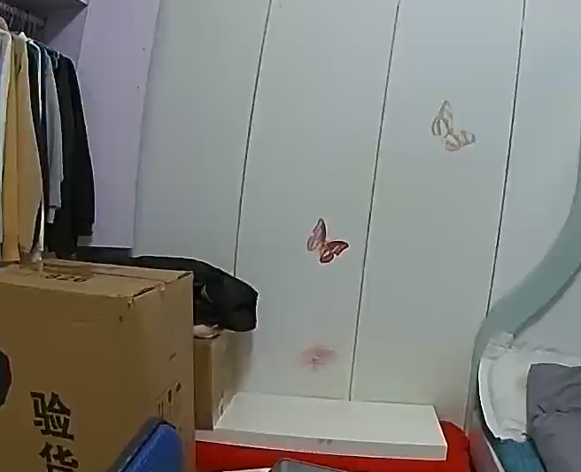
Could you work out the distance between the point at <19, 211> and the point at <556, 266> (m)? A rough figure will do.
1.5
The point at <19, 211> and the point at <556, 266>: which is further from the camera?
point at <556, 266>
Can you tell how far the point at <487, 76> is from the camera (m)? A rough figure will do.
1.5
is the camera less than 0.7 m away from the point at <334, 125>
no
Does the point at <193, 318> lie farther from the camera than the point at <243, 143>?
no
